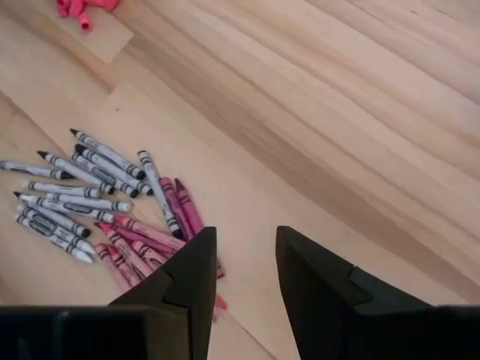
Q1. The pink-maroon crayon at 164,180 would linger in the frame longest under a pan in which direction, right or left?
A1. left

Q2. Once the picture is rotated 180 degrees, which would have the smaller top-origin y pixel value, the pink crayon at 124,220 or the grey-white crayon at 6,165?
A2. the pink crayon

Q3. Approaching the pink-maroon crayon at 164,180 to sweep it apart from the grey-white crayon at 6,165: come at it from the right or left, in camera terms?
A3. left

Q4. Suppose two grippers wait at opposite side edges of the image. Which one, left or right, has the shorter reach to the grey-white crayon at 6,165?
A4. left

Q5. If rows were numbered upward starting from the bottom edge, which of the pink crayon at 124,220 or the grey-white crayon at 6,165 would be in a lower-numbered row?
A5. the pink crayon

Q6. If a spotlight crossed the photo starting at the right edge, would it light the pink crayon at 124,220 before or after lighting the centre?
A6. after

